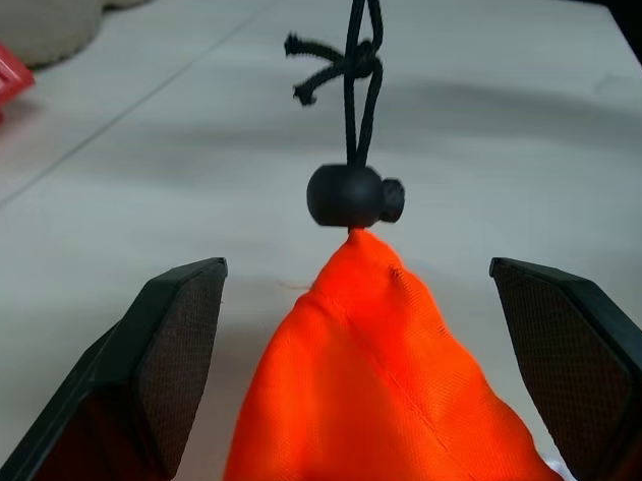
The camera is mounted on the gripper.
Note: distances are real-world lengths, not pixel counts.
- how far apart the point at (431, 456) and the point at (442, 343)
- 25 mm
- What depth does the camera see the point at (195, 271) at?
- 88 mm
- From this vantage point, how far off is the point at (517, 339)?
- 93 mm
